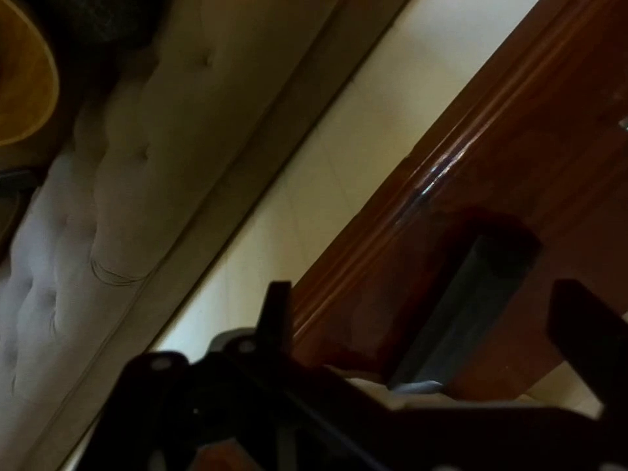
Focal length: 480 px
<question>Tell me how far it is between the counter at pixel <520, 137> and the spot at <15, 58>.
(A) 370 cm
(B) 169 cm
(C) 35 cm
(D) 77 cm</question>
<answer>D</answer>
<question>Find the distance between the remote at pixel <464, 313> and the camera.
(A) 19 cm
(B) 33 cm
(C) 11 cm
(D) 7 cm</question>
<answer>B</answer>
<question>Work out how far the counter at pixel <520, 137> is from the camera's viewpoint.
(A) 123 cm
(B) 29 cm
(C) 59 cm</question>
<answer>B</answer>
<question>How distant is the remote at pixel <464, 313> from the spot at <261, 202>?
(A) 92 cm
(B) 46 cm</question>
<answer>B</answer>
<question>Could you estimate how far the spot at <261, 202> is from the camera?
(A) 73 cm
(B) 43 cm
(C) 26 cm</question>
<answer>A</answer>
<question>What's the straight distance from the spot at <154, 36> over to the spot at <468, 199>?
(A) 61 cm
(B) 31 cm
(C) 15 cm
(D) 122 cm</question>
<answer>A</answer>
